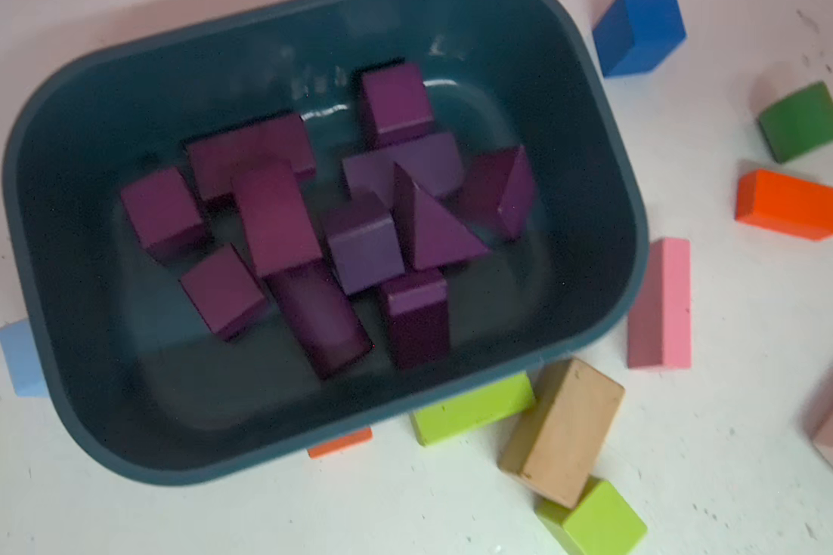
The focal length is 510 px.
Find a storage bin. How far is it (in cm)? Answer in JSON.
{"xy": [89, 139], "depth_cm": 23.0}
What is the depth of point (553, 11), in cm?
21.9
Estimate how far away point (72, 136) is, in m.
0.220
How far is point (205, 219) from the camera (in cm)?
25.4
